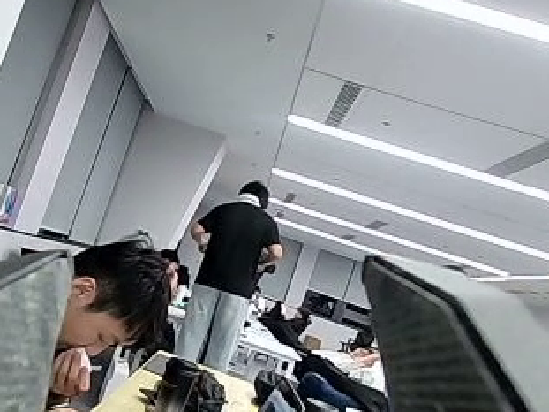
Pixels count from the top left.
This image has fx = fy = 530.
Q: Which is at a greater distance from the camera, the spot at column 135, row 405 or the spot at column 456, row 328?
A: The spot at column 135, row 405 is the more distant one.
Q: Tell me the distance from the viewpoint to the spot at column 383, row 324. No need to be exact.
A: I'd estimate 0.09m.
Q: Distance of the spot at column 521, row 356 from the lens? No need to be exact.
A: About 0.06m from the camera.
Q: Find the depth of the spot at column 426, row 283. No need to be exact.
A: It's about 0.08m away.
